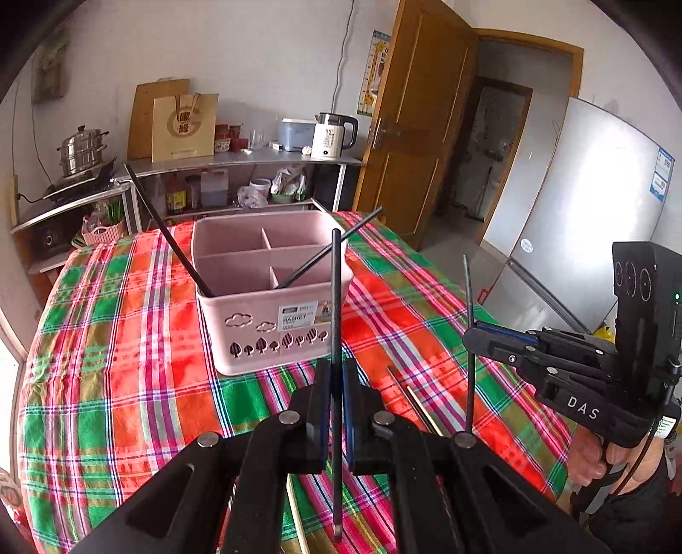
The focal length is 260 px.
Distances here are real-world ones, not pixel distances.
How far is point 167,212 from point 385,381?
4.725ft

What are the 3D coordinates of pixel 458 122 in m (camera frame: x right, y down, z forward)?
(0.857, -1.254, 1.418)

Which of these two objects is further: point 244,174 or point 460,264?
point 460,264

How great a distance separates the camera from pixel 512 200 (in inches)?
87.19

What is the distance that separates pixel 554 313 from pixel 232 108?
184.1 cm

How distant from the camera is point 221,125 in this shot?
3.622 ft

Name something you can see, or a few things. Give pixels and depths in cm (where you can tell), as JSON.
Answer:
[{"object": "black chopstick", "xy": [336, 298]}, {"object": "pink basket", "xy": [264, 315], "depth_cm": 23.5}]

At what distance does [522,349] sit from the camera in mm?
131

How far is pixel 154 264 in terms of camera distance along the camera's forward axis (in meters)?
0.376

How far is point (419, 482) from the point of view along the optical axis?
0.173ft

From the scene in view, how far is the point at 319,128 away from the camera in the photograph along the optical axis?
1.059m

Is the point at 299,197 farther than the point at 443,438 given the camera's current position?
Yes

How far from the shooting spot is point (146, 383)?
0.725 ft

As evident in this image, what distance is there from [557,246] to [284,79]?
1604 mm

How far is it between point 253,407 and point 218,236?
183mm

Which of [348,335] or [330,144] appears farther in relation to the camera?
[330,144]

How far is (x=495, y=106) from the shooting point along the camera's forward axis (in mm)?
2228

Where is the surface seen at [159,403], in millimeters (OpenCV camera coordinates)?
(-187, 110, 211)
